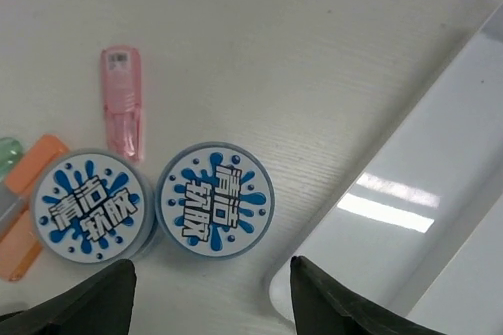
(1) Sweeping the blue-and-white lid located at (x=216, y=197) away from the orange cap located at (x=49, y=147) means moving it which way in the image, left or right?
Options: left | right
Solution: right
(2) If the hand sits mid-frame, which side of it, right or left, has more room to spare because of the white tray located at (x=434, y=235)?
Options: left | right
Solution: left
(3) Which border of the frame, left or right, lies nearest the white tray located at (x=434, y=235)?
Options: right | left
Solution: right
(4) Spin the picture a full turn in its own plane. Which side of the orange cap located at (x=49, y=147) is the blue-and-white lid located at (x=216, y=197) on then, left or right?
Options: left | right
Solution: right
